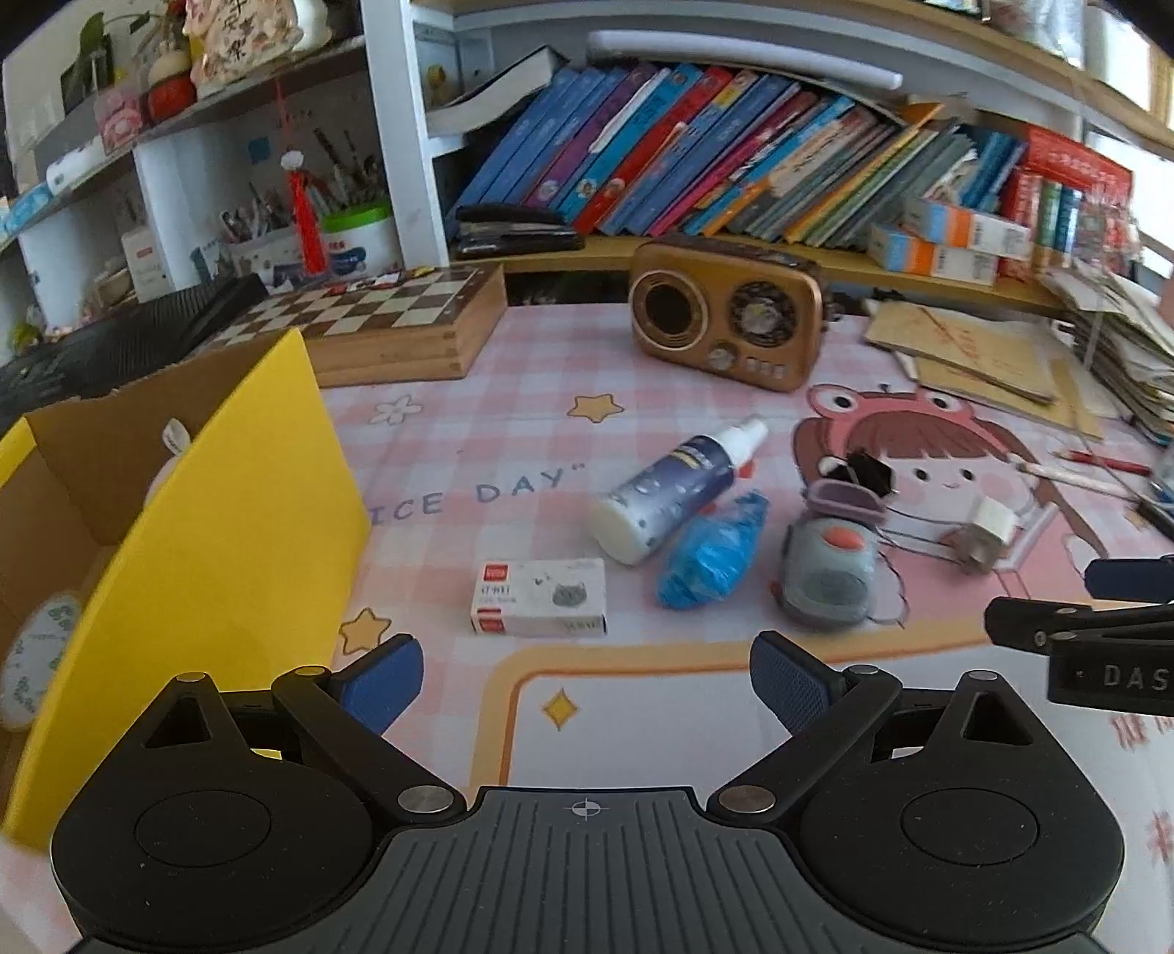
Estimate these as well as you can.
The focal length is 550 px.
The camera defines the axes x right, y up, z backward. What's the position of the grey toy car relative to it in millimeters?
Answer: 92, -26, -196
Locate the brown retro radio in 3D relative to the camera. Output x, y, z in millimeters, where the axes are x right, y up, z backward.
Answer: 89, 123, -335
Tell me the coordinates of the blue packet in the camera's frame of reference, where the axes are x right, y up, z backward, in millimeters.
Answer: 48, -18, -210
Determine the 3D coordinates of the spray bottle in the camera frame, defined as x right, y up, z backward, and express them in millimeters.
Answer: 37, 8, -239
